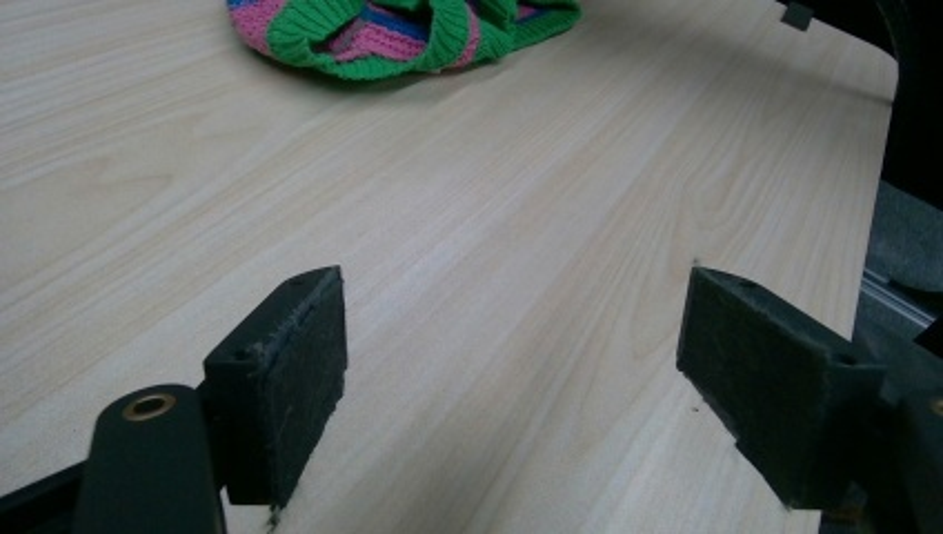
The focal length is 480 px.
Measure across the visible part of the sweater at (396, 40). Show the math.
Actual span: about 15.8 cm
Endpoints: (243, 40), (541, 40)
Span in the image = 541 - 243 = 298 px
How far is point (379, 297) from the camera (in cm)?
16.1
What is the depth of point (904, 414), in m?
0.061
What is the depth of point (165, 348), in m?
0.137
